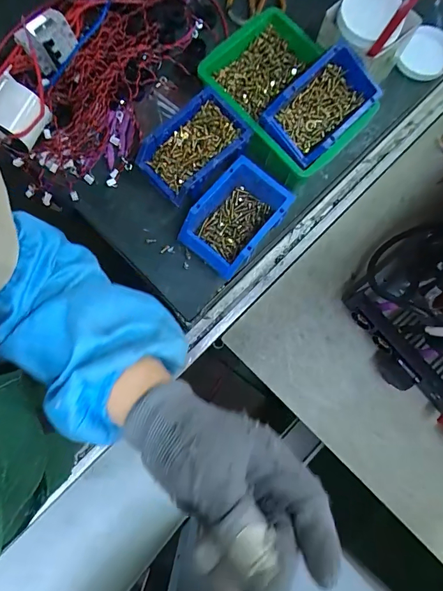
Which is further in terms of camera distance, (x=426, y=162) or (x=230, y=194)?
(x=426, y=162)

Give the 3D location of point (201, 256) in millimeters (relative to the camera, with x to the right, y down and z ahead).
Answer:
(-32, -62, 578)

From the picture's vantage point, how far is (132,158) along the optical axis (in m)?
0.620

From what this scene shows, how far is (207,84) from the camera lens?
1.898ft

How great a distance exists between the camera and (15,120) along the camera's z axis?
0.591 meters

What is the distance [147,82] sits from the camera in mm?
623

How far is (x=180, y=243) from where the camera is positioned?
1.939ft

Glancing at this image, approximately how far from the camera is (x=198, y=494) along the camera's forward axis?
20.5 centimetres

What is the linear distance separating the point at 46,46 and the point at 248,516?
26.88 inches

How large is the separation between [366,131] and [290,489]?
643 mm

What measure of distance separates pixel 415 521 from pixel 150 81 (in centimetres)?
82.7

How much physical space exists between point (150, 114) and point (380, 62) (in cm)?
38.1

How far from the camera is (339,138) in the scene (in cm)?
57.2

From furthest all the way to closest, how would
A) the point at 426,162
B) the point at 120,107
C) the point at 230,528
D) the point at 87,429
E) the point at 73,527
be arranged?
the point at 426,162 → the point at 120,107 → the point at 73,527 → the point at 87,429 → the point at 230,528

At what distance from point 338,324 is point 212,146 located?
1.169 ft

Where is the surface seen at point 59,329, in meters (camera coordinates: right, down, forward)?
(-0.124, 0.026, 0.280)

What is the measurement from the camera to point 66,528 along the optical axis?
1.817ft

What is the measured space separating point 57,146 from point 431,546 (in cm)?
85.2

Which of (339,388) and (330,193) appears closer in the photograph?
(339,388)

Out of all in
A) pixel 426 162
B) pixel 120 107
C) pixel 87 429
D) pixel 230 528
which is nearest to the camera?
pixel 230 528

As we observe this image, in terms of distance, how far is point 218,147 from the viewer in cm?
58.3

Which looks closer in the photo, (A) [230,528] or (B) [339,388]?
(A) [230,528]

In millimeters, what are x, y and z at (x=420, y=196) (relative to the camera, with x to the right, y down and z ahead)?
(361, -180, 663)
